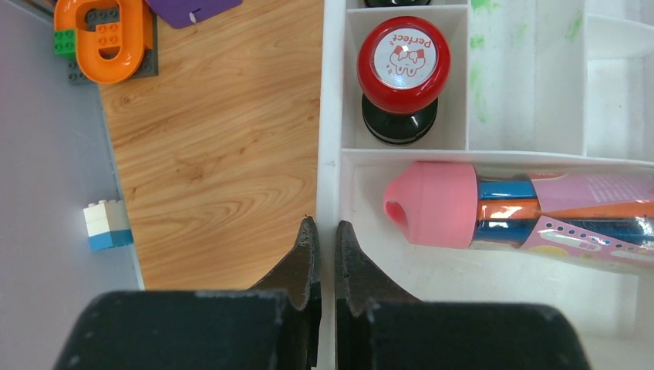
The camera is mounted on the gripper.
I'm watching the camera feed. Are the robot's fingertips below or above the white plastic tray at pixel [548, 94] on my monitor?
Below

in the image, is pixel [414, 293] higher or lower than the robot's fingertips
Lower

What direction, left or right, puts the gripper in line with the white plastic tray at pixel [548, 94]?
Right

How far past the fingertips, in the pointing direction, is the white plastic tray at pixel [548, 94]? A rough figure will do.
0.07 metres

